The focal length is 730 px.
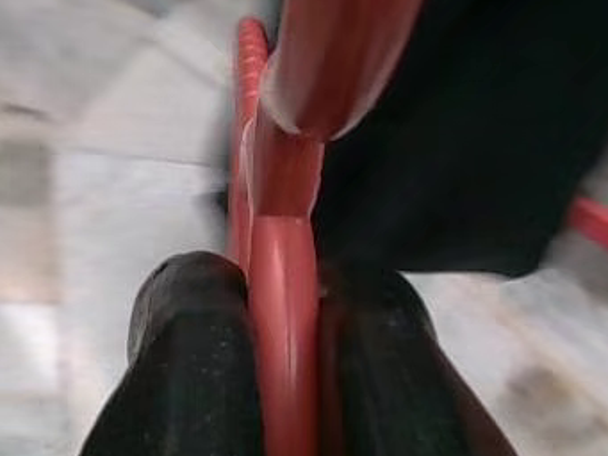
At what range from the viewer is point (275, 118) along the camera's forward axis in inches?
2.74

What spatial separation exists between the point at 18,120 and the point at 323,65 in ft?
3.273

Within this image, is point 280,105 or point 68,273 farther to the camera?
point 68,273

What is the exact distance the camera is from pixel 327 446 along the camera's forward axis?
69mm

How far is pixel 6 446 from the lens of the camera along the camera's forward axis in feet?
2.459

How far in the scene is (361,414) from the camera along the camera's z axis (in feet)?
0.212

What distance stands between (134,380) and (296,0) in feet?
0.122

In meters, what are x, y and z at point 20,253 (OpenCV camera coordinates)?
(-0.350, 0.032, 0.863)

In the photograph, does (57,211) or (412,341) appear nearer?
(412,341)

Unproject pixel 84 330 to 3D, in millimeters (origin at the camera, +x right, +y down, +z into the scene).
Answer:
(-256, 121, 825)

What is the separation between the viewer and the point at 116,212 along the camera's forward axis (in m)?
0.909

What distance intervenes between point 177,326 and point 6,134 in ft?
3.202

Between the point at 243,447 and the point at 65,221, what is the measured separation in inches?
34.88

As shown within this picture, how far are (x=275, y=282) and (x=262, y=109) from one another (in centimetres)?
1.9

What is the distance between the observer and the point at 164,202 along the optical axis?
926mm

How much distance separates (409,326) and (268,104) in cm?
2.6

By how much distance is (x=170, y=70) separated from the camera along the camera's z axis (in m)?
1.046

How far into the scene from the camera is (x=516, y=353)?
2.914 ft

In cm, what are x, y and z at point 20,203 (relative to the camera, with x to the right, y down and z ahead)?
(-36.5, -3.1, 90.0)

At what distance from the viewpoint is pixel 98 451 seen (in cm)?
6.1

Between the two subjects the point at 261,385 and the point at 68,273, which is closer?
the point at 261,385
